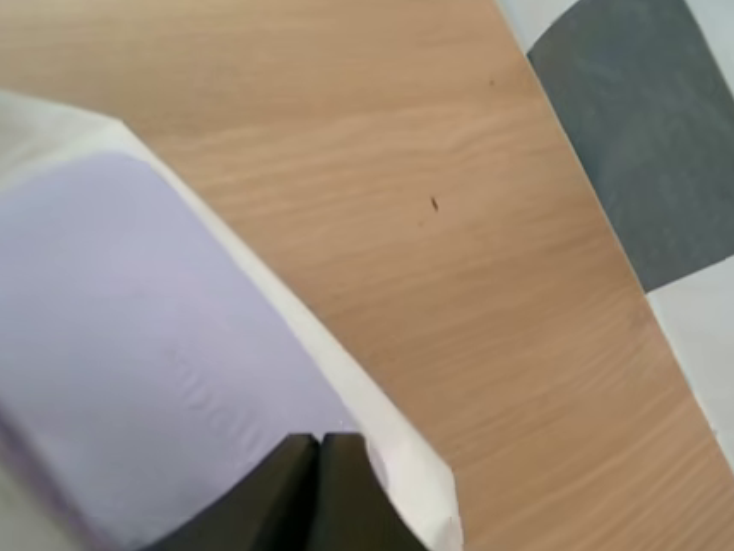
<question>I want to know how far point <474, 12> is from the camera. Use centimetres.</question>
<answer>37.5 centimetres</answer>
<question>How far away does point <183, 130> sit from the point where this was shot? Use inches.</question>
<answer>10.5 inches</answer>
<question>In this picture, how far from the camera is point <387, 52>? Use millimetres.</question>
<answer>333 millimetres</answer>
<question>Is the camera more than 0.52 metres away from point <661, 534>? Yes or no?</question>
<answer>No</answer>
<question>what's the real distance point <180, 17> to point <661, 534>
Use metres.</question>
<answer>0.316 metres</answer>
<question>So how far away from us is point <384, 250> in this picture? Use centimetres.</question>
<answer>28.9 centimetres</answer>
